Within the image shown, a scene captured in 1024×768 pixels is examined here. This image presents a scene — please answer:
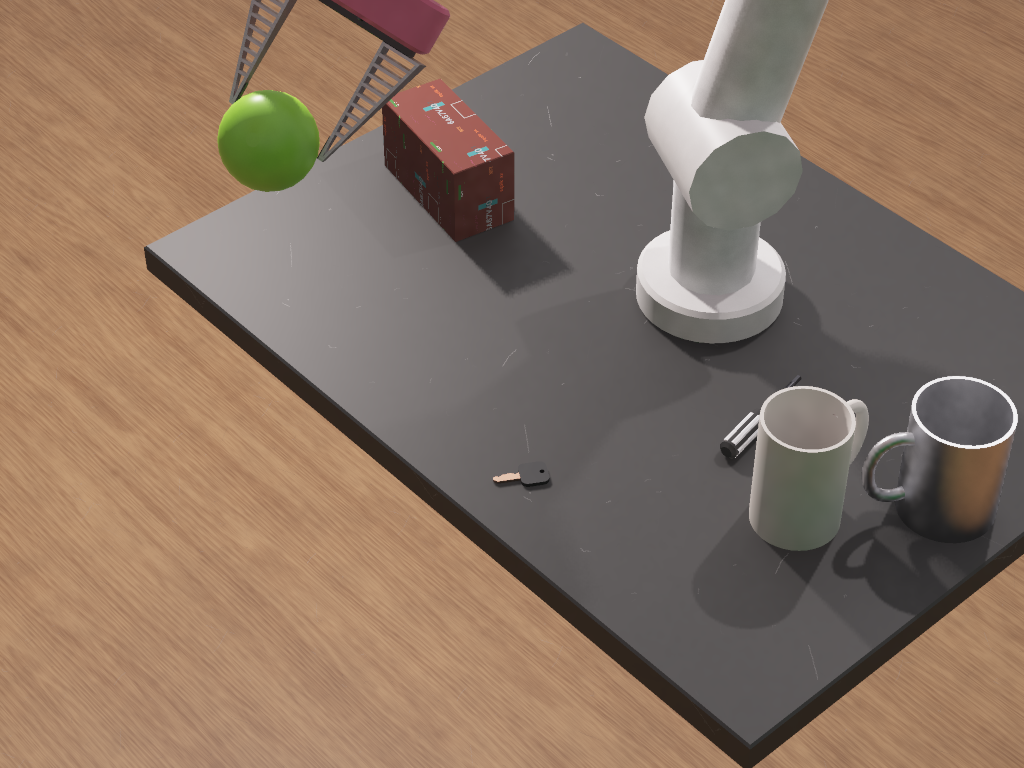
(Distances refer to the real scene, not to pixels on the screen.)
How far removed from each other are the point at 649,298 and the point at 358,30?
2.073 meters

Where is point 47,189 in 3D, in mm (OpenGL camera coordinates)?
(-751, 314, -3454)

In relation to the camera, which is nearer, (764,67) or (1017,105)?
(764,67)

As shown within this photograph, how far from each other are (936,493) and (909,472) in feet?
0.090

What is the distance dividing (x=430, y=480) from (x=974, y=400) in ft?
1.416

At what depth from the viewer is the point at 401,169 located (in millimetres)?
1976

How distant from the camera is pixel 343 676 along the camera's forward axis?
2.723m

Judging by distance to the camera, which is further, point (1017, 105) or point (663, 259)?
point (1017, 105)

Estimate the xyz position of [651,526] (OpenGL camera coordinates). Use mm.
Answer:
(109, -112, -1672)

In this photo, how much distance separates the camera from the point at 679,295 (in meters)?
1.821

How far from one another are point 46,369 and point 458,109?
1.376 m

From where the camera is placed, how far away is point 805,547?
1.652 m

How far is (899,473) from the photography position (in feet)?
5.504

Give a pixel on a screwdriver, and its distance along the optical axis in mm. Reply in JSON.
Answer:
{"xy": [745, 431], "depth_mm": 1726}

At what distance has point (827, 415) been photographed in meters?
1.641

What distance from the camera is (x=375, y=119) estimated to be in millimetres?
3595

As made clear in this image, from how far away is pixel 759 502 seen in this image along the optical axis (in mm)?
1645

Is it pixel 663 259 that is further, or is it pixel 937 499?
pixel 663 259

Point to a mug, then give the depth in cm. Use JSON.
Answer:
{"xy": [945, 472], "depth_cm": 161.1}
